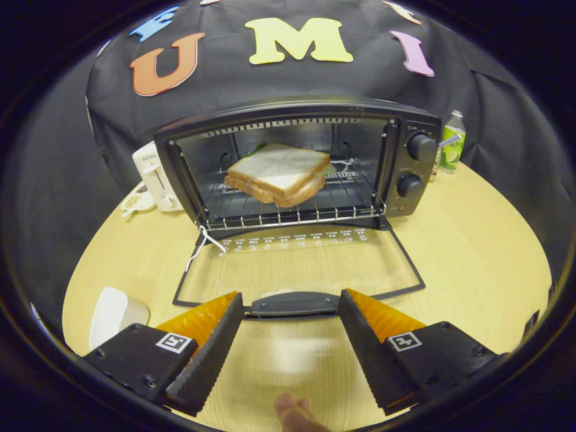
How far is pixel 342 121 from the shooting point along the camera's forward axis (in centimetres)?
15.1

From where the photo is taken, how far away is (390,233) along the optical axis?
0.267 metres

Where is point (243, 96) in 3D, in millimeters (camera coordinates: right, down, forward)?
(-137, -417, 484)

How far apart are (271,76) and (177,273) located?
0.630m

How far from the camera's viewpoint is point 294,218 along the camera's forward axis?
0.847 feet

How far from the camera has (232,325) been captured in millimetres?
108

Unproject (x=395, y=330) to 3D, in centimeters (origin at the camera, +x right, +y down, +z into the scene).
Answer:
(5.7, 6.9, 7.6)

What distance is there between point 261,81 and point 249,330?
2.211 feet

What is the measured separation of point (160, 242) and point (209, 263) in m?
0.124

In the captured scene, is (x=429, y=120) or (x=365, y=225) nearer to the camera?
(x=429, y=120)

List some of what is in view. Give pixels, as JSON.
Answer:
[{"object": "wire rack", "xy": [288, 219]}, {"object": "dark door handle", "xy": [293, 303]}, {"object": "loose white cord", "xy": [212, 240]}, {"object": "pale wooden table", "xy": [471, 252]}]

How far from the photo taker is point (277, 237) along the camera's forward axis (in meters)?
0.275

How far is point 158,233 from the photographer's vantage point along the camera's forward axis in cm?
30.6

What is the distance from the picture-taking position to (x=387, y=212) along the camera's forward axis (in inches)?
9.57

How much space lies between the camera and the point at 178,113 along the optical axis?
18.92 inches

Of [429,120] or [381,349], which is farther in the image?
[429,120]

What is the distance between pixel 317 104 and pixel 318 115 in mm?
12

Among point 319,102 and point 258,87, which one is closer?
point 319,102
